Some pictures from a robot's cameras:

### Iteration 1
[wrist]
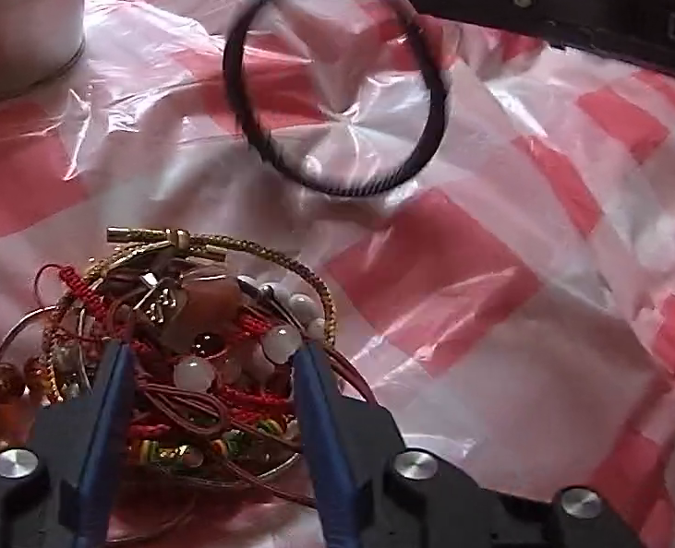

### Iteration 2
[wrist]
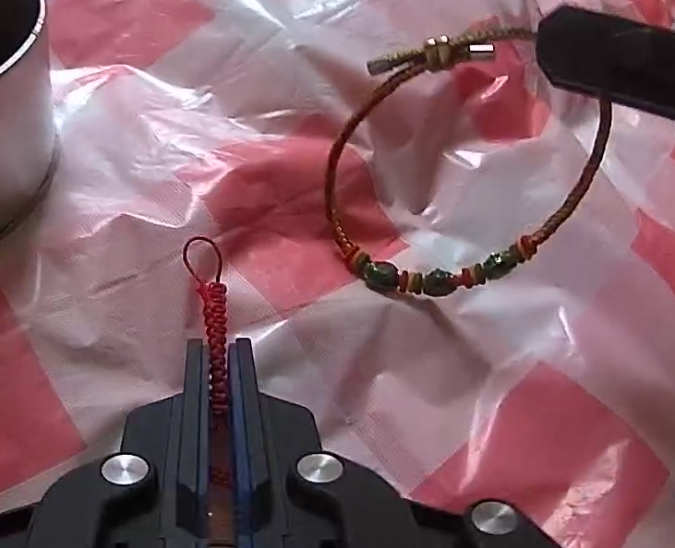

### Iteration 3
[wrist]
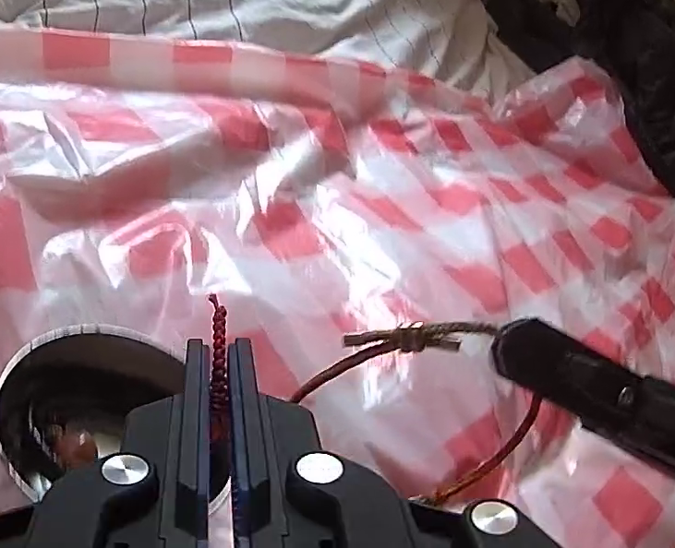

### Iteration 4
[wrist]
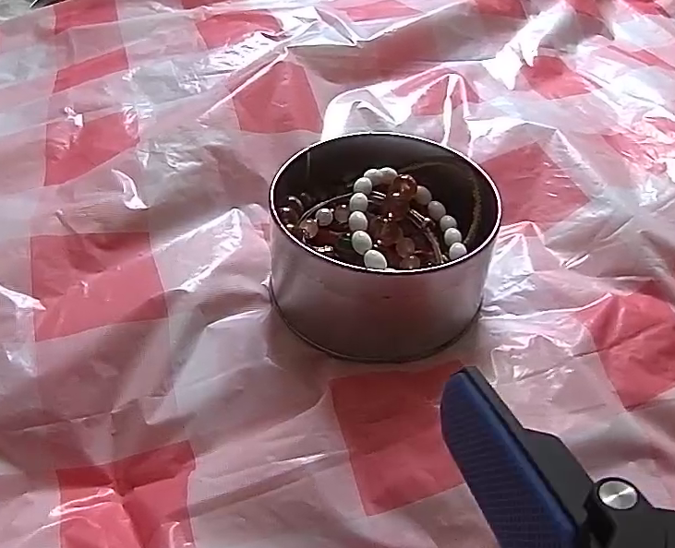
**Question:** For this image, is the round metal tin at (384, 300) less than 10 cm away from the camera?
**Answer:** no

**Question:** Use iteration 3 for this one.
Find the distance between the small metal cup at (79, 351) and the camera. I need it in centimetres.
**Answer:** I'd estimate 22.4 cm.

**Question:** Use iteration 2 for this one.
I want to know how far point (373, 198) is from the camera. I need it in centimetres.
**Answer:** Roughly 17.6 cm from the viewpoint.

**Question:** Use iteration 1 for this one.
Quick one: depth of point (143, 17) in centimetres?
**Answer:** Around 22.9 cm.

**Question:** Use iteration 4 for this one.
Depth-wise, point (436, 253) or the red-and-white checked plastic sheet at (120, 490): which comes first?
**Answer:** Going with the red-and-white checked plastic sheet at (120, 490).

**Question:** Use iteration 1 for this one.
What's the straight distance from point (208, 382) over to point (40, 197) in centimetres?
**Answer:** Around 7.8 cm.

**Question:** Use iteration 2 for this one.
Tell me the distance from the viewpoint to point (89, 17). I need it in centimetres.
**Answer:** I'd estimate 18.5 cm.

